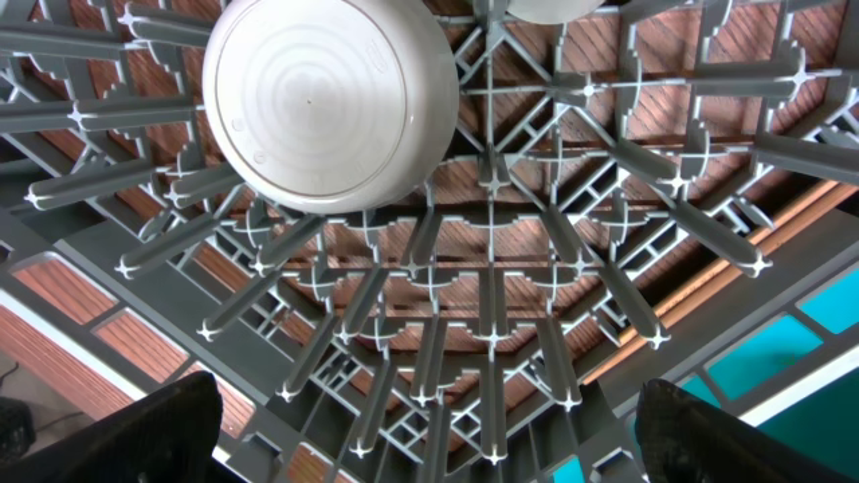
Which way is the white bowl at (332, 82) from the fingertips, left or right, and how far? Report lengths in mm. Just the number. Use signs: + is left.

+39

Camera-to-white bowl at (332, 82) range? Report lengths in mm. Just the number.

174

need the TCP aimed at the white bowl at (332, 82), camera frame up or down?

up

